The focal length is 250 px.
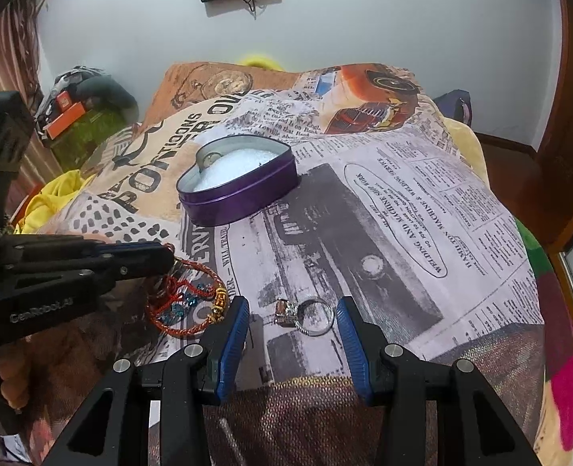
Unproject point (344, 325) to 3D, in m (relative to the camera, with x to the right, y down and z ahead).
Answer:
(0.025, 0.040, 0.101)

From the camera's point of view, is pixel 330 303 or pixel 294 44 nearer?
pixel 330 303

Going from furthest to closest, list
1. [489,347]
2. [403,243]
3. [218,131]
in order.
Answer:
[218,131] → [403,243] → [489,347]

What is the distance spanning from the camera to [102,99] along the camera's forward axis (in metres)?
1.094

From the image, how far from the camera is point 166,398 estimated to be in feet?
0.169

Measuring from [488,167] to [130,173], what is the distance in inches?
66.83

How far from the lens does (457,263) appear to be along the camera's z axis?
131mm

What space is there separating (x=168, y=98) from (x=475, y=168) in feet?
2.377

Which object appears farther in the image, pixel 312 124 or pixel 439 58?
pixel 439 58

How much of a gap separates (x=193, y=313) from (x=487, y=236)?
0.709 ft

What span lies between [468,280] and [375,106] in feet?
1.373

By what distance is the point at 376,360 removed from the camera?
0.229ft

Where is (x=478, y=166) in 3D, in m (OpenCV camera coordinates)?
(0.335, -0.122, 0.326)

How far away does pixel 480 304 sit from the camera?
10.8 cm

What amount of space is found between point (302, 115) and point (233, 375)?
1.081ft

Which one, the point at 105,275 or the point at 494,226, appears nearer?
the point at 105,275

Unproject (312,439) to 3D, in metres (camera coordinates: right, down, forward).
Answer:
(0.010, 0.086, 0.077)

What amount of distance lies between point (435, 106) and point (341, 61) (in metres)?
0.912

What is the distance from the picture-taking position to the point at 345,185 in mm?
198

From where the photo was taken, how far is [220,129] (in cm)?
28.0

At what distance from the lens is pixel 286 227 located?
174 millimetres

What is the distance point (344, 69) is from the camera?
0.601 metres

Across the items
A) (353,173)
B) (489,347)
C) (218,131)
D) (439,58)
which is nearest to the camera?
(489,347)
